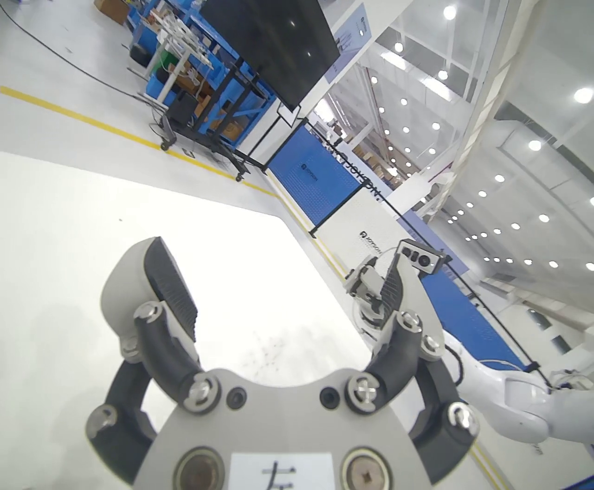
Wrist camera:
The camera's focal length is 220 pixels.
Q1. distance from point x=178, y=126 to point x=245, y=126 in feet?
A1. 3.8 ft

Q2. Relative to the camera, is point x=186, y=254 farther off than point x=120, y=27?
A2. no

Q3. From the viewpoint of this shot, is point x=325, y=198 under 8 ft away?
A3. no

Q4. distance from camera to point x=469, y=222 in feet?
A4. 19.4 ft

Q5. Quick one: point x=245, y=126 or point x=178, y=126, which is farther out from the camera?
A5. point x=245, y=126

